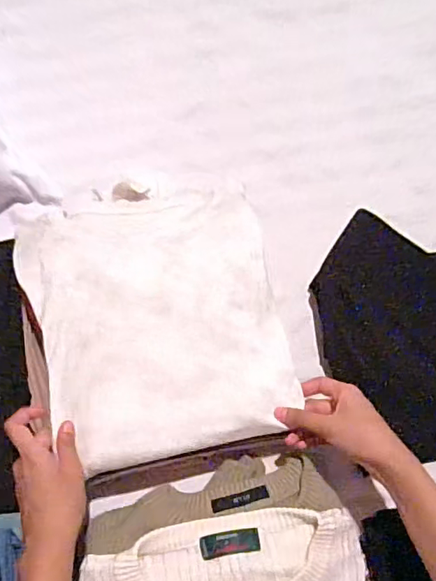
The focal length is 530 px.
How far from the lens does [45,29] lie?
2.275 ft

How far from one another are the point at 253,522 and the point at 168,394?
0.138m

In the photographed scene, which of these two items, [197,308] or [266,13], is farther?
[266,13]

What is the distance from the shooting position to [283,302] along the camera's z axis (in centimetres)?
58.1

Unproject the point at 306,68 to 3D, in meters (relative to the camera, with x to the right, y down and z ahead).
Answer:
(0.105, -0.231, 0.690)

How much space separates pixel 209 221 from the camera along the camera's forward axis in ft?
1.791

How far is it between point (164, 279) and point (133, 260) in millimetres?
34

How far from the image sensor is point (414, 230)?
604 mm

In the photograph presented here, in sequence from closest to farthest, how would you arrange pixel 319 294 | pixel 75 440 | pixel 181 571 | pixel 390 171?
pixel 181 571 < pixel 75 440 < pixel 319 294 < pixel 390 171

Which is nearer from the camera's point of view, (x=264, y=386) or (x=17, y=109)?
(x=264, y=386)

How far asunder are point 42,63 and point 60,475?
0.459m

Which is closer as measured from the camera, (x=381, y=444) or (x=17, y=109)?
(x=381, y=444)

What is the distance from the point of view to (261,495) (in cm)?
47.0

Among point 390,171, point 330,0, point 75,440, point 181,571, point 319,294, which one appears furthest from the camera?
point 330,0

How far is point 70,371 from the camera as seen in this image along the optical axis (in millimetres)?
489

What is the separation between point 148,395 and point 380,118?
1.343ft

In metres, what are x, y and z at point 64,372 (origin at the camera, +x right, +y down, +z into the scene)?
(-0.137, 0.080, 0.492)

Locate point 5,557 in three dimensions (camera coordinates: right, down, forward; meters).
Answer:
(-0.173, 0.215, 0.400)

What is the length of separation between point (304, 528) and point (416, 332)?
0.807ft

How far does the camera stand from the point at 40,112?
0.674 meters

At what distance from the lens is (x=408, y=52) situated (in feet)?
2.220

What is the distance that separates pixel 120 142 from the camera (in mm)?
682

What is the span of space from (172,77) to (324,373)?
0.379m
